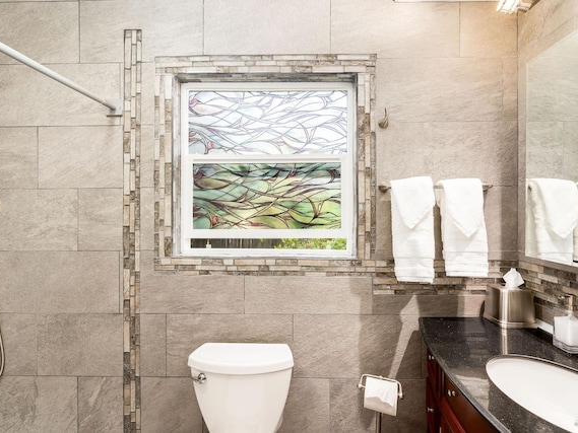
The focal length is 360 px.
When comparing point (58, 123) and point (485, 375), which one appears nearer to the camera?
point (485, 375)

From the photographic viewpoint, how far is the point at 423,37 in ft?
5.55

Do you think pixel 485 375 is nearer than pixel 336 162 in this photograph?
Yes

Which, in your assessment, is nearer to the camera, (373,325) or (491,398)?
(491,398)

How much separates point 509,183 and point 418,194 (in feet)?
1.59

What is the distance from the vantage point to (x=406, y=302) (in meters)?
1.69

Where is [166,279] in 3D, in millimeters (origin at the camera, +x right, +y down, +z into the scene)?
(-589, 301, 1721)

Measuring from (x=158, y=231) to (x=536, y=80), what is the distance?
1.82 metres

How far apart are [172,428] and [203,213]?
1044 mm

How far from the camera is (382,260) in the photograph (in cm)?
170

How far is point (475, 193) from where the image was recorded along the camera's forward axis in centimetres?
154

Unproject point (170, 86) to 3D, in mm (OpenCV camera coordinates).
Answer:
(-576, -630, 1741)

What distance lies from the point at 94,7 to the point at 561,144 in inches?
84.1

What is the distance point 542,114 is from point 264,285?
1.41m

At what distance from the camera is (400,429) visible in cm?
168

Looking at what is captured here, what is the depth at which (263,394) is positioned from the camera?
1.43m

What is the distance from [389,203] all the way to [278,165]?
0.58 metres

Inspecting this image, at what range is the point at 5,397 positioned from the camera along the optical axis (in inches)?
68.7

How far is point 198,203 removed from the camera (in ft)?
6.08

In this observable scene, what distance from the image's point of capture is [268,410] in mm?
1438

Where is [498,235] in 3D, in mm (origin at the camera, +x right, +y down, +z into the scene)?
(973, 90, 1688)
